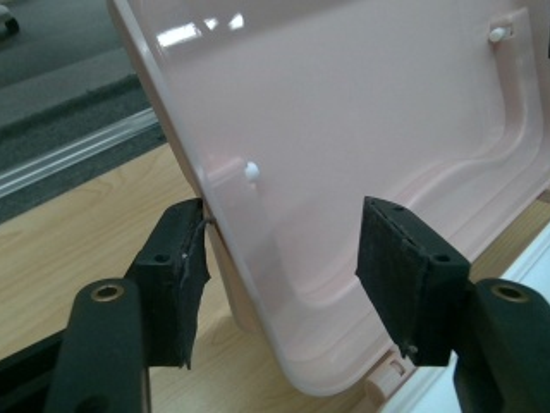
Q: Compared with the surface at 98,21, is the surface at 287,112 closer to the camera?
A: yes
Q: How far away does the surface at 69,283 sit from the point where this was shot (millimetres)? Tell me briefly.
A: Looks like 263 mm.
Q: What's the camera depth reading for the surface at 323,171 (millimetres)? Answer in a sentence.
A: It's roughly 168 mm from the lens.
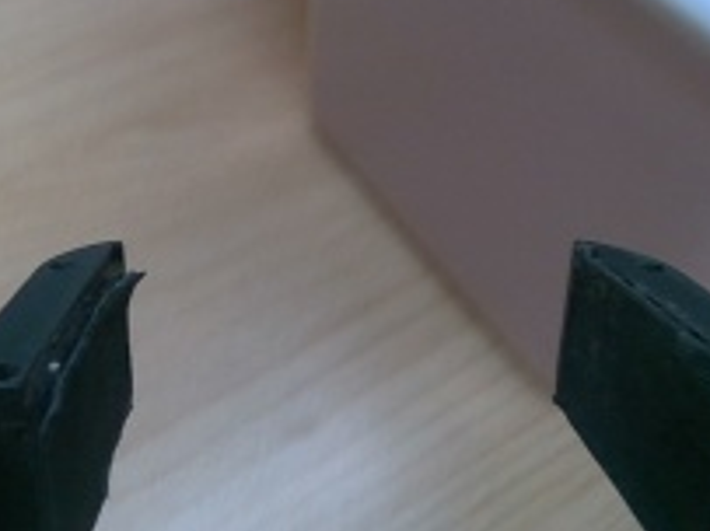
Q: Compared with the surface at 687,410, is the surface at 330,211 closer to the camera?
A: no
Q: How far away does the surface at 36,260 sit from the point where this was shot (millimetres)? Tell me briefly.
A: Looks like 231 mm.
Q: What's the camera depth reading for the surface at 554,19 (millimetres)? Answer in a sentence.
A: It's roughly 153 mm from the lens.
